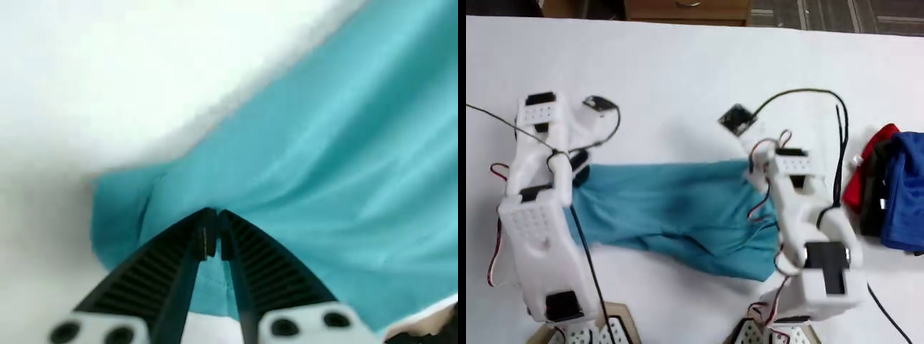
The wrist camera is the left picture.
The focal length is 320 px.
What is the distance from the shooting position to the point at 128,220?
126mm

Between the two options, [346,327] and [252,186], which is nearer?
[346,327]

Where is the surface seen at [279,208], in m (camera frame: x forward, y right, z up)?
(0.136, 0.024, -0.017)

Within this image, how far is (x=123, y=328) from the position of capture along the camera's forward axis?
0.239 ft

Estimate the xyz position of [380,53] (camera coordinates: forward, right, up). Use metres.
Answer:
(0.110, 0.053, 0.038)

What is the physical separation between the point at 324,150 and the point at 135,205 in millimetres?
76

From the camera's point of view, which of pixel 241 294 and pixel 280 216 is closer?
pixel 241 294

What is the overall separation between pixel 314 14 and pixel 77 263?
0.419 ft

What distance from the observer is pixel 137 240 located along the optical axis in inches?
5.14

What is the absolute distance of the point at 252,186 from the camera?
12.7 centimetres

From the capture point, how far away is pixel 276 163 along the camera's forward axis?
0.123 meters

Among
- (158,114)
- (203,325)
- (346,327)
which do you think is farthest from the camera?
(203,325)

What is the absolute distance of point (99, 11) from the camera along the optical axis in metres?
0.088

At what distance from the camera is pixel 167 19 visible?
94 millimetres

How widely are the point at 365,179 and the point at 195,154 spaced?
0.230 ft

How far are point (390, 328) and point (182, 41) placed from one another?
8.39 inches

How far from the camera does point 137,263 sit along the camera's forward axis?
0.097 meters

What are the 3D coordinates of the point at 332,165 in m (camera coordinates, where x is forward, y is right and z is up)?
(0.130, 0.044, 0.001)

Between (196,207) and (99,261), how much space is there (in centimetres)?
4.7

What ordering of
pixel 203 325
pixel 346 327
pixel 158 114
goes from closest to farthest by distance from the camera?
pixel 346 327, pixel 158 114, pixel 203 325

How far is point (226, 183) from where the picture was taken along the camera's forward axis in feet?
0.410

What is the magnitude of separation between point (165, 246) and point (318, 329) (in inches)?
2.07
